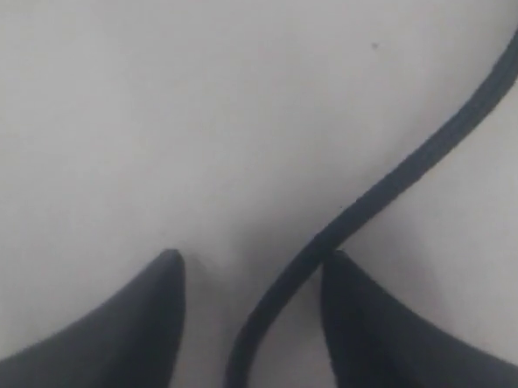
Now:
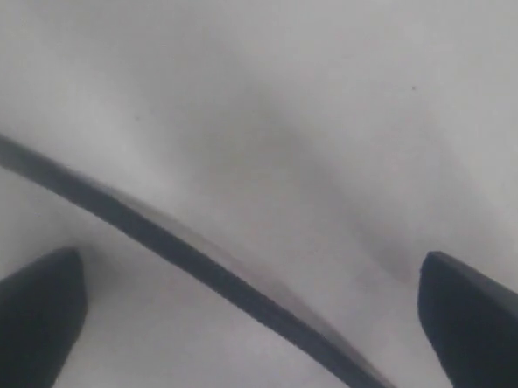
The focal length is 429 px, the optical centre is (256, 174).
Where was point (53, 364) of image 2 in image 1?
on the gripper
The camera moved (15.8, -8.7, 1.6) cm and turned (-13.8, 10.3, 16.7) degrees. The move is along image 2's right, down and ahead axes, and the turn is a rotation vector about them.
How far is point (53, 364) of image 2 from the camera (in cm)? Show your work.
In image 1: it moves with the camera, so can't triangulate
Depth ≈ 10.6 cm
